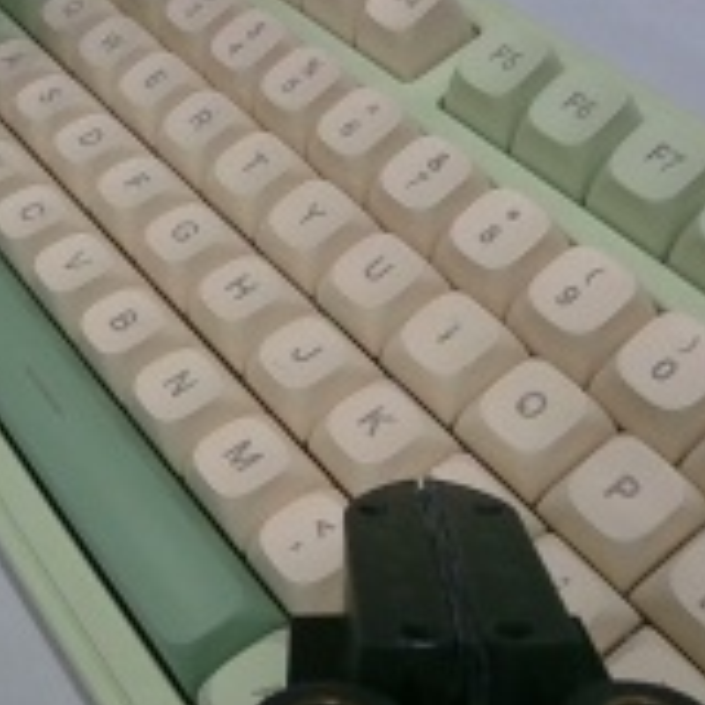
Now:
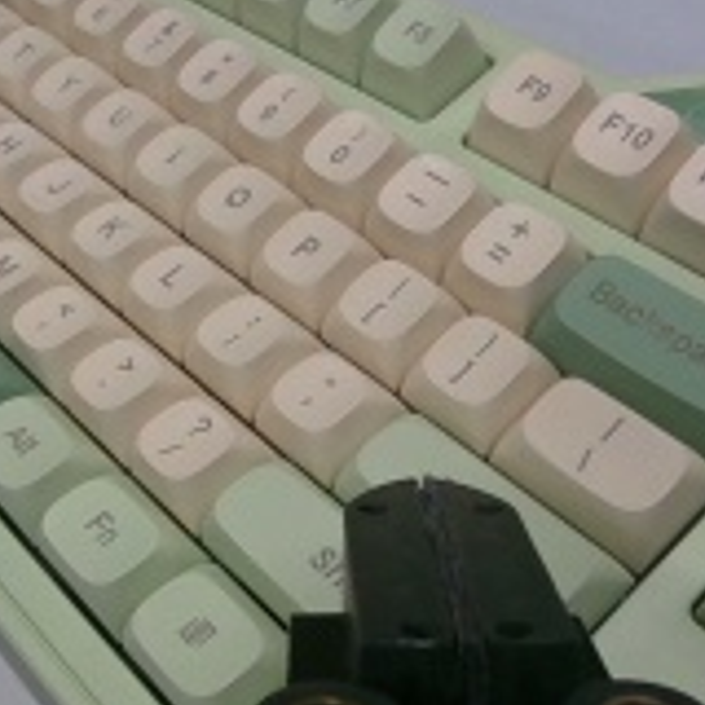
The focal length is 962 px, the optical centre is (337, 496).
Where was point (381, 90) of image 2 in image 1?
[697, 274]
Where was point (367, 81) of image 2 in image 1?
[679, 259]
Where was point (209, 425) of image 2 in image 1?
out of view
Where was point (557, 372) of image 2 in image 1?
out of view
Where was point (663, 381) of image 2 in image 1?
out of view
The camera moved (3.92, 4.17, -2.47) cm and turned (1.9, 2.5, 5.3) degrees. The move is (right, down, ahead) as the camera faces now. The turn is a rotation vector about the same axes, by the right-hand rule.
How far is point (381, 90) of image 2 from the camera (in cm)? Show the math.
In image 1: (697, 274)
Lens distortion: small
With the camera's turn undone = (697, 274) rotated by (-1.9, -2.5, -5.3) degrees = (627, 281)
Disparity in x = 627 − 381 = 246 px
Pixels from centre = 627 − 337 = 290 px
Depth = (focal length × move right − pixels from centre × move ahead) / disparity = (962 × 3.92 − 290 × (-2.47)) / 246 = (3771.04 − (-716.3)) / 246 = 4487.34 / 246 = 18.2 cm
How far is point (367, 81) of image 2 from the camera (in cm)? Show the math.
In image 1: (679, 259)
Lens distortion: small
With the camera's turn undone = (679, 259) rotated by (-1.9, -2.5, -5.3) degrees = (609, 268)
Disparity in x = 609 − 367 = 242 px
Pixels from centre = 609 − 337 = 272 px
Depth = (focal length × move right − pixels from centre × move ahead) / disparity = (962 × 3.92 − 272 × (-2.47)) / 242 = (3771.04 − (-671.84)) / 242 = 4442.88 / 242 = 18.4 cm
